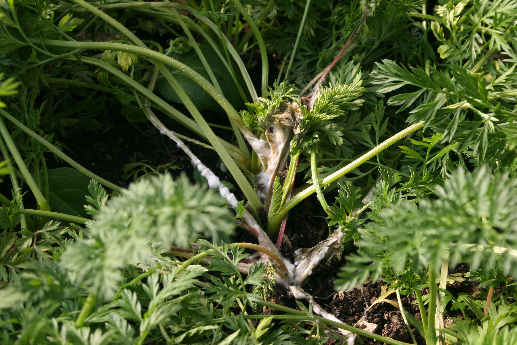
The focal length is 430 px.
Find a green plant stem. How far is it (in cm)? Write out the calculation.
Location: (182, 96)
Edges: (38, 40), (258, 206)
Size in pixels = sqrt((258 - 38)**2 + (206 - 40)**2) = 276 px
Real size ~ 15.2 cm
Depth = focal length * real size / size in pixels = 430 * 15.2 / 276 = 23.7 cm
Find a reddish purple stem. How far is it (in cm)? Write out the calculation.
Location: (332, 66)
Edges: (307, 108), (362, 19)
Size in pixels = sqrt((362 - 307)**2 + (108 - 19)**2) = 105 px
Real size ~ 5.8 cm
Depth = focal length * real size / size in pixels = 430 * 5.8 / 105 = 23.8 cm
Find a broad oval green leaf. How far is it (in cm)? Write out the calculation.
Location: (197, 89)
Edges: (160, 74), (248, 93)
Size in pixels = sqrt((248 - 160)**2 + (93 - 74)**2) = 90 px
Real size ~ 5.8 cm
Depth = focal length * real size / size in pixels = 430 * 5.8 / 90 = 27.7 cm
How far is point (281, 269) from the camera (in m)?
0.22
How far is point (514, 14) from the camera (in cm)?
22.0
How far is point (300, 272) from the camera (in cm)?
22.7
